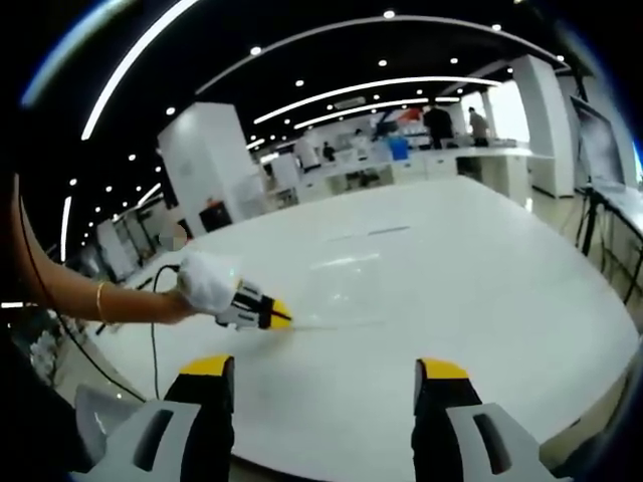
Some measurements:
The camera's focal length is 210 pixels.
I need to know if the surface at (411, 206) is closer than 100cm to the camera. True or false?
true
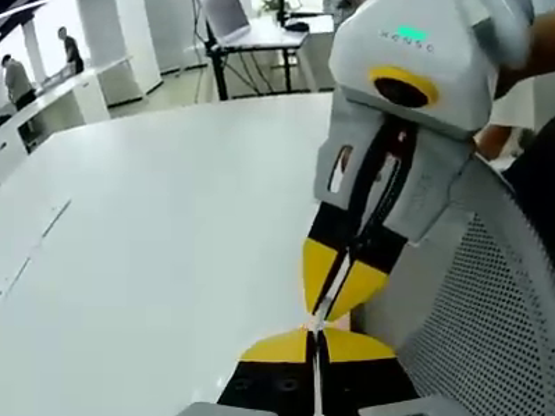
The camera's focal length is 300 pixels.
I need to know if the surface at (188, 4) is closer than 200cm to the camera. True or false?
false
